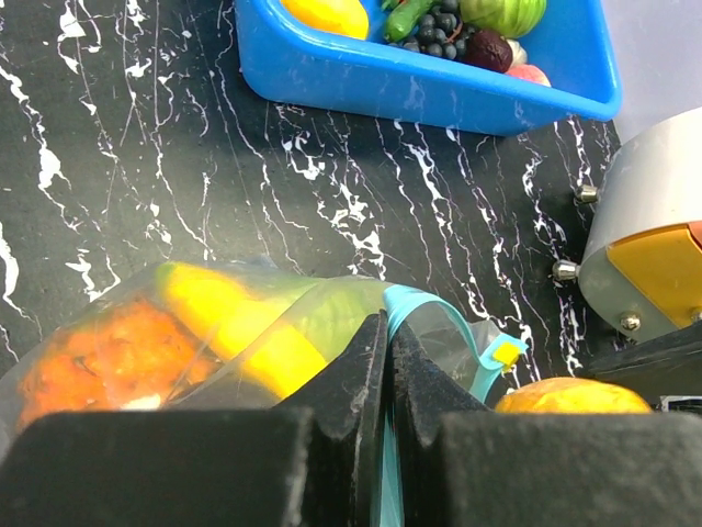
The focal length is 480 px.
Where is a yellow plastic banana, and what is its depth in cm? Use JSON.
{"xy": [230, 318], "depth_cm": 25.1}
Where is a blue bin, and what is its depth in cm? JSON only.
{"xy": [479, 107], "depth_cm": 45.4}
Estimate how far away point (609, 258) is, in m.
0.480
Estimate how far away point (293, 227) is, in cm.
40.0
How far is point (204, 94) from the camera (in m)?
0.380
